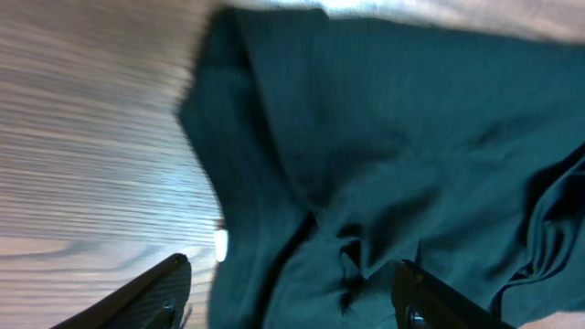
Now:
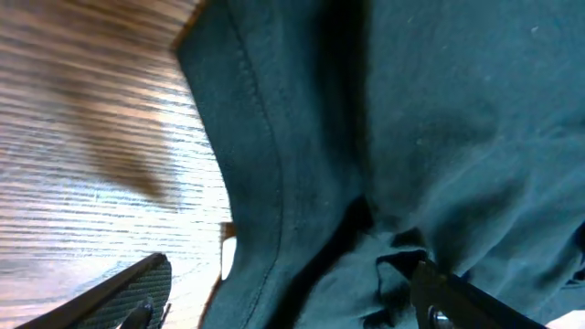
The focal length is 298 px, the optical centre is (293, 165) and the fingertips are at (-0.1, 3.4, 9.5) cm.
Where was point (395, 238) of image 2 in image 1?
[339, 231]
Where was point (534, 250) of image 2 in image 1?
[478, 246]
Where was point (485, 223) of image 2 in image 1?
[409, 219]
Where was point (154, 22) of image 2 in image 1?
[161, 99]
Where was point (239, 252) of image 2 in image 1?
[230, 242]
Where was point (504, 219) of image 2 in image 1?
[427, 217]
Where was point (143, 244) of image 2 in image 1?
[165, 233]
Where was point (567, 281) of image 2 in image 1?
[514, 273]
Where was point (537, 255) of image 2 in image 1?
[482, 250]
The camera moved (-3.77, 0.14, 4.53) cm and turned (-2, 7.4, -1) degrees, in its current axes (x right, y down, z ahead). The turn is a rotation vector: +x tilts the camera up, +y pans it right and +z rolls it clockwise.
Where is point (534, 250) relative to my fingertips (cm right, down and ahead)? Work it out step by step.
Match in image 1: (478, 246)
Lens distortion: small
Without the rotation = (478, 246) rotated by (2, -7.4, 1) degrees = (426, 233)
Parallax in x = 426 − 534 = -108 px
Pixels from centre = 426 − 293 = 133 px
Depth = (focal length × move right − pixels from centre × move ahead) ÷ parallax = (298 × (-3.77) − 133 × 4.53) ÷ (-108) = (-1123.46 − 602.49) ÷ (-108) = -1725.95 ÷ (-108) = 16.0 cm
Right of the camera ≈ 13.1 cm
Down from the camera ≈ 4.6 cm
Offset = (right, down, depth) − fingertips = (13.1, 4.6, 16.0) − (-0.1, 3.4, 9.5) = (13.2, 1.2, 6.5) cm
Between the fingers? no
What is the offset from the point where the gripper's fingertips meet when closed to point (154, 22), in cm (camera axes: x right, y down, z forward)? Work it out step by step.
Match in image 1: (161, 99)
Lens distortion: small
Without the rotation = (161, 99) rotated by (2, -7.4, 1) degrees = (112, 80)
Parallax in y = 80 − 22 = 58 px
Pixels from centre = 80 − 165 = -85 px
Depth = (focal length × move down − pixels from centre × move ahead) ÷ parallax = (298 × 0.14 − (-85) × 4.53) ÷ 58 = (41.72 − (-385.05)) ÷ 58 = 426.77 ÷ 58 = 7.4 cm
Right of the camera = (x − centre x) × depth ÷ focal length = (154 − 293) × 7.4 ÷ 298 = -3.5 cm
Down from the camera = (y − centre y) × depth ÷ focal length = (22 − 165) × 7.4 ÷ 298 = -3.6 cm
Offset = (right, down, depth) − fingertips = (-3.5, -3.6, 7.4) − (-0.1, 3.4, 9.5) = (-3.4, -7.0, -2.1) cm
Between the fingers? no
